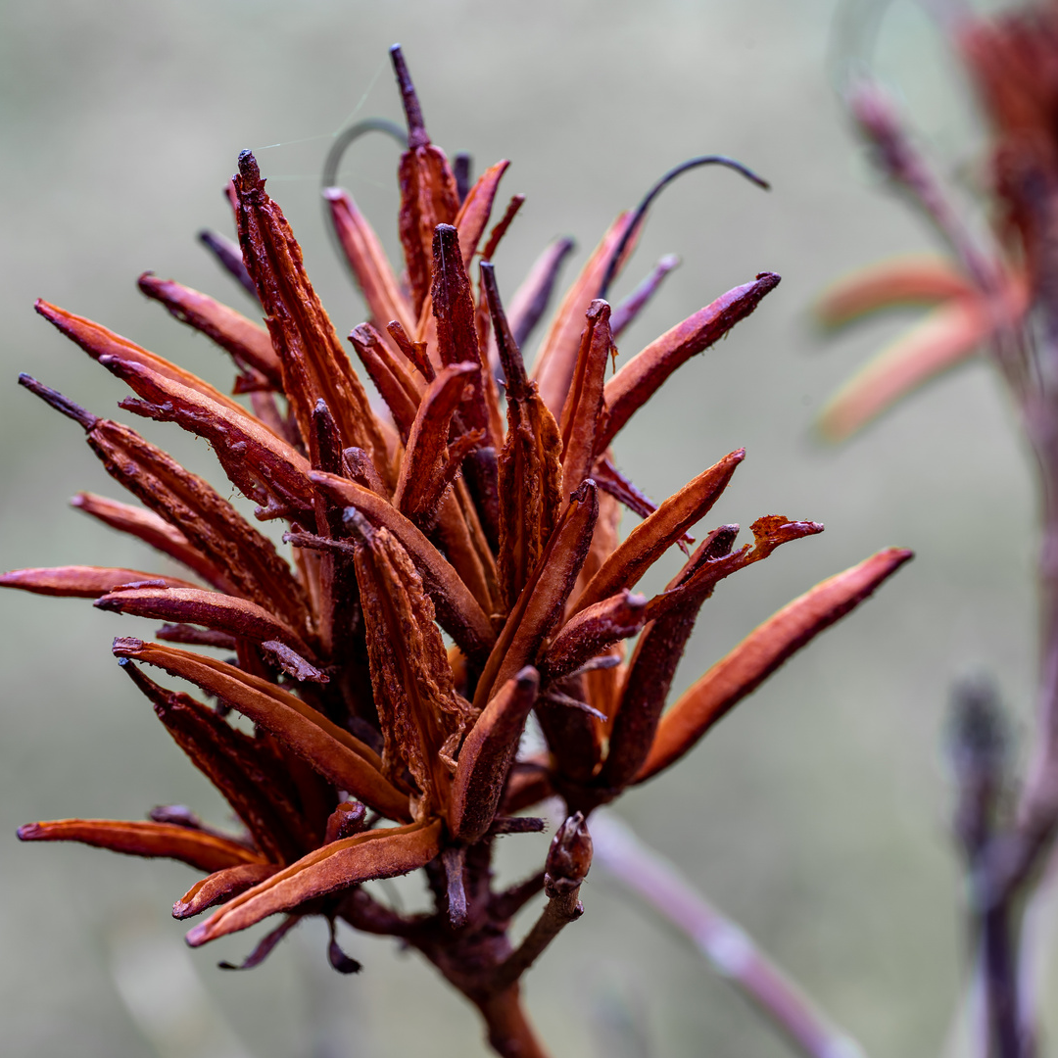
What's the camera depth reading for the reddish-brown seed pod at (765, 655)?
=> 89mm or so.
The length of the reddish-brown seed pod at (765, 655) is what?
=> My estimate is 20mm.
